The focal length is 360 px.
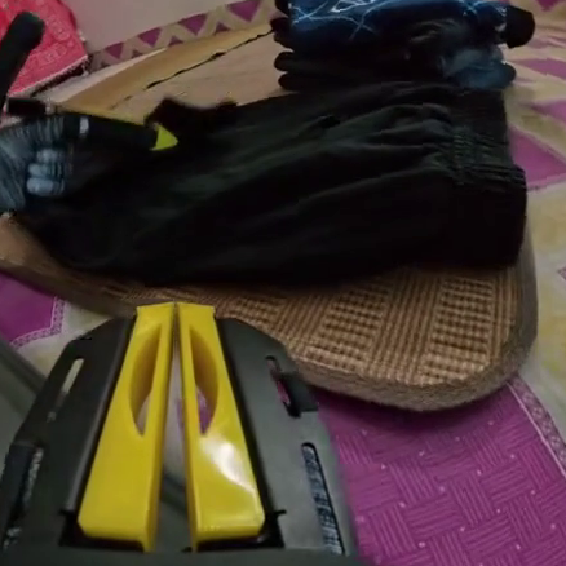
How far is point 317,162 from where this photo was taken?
284 millimetres

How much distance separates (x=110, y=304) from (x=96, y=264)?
0.185 feet

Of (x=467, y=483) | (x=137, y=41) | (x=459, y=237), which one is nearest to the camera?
(x=467, y=483)

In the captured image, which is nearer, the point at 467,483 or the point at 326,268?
the point at 467,483

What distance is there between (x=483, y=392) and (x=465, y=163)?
0.158 metres

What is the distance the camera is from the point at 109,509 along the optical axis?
5.3 centimetres

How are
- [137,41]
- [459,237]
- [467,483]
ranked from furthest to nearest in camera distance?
1. [137,41]
2. [459,237]
3. [467,483]

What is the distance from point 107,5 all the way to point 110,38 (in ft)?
0.972

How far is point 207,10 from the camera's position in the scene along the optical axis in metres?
2.089

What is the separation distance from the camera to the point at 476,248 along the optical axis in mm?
245

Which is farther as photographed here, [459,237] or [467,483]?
[459,237]

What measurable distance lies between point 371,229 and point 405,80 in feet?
1.126

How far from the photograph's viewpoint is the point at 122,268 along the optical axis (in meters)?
0.312

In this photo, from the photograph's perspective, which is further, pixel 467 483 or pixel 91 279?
pixel 91 279

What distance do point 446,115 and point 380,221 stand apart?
0.179m

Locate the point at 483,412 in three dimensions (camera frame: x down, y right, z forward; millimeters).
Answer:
(68, 116, 187)

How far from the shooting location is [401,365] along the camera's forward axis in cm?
20.7

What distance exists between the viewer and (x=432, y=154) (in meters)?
0.271

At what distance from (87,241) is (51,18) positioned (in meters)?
3.294

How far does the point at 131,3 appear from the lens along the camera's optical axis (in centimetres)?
219.0

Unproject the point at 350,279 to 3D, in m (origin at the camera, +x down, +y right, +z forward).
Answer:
(-0.003, 0.049, 0.265)

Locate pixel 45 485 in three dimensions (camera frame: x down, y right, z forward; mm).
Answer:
(39, -43, 52)

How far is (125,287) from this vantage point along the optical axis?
0.309 m
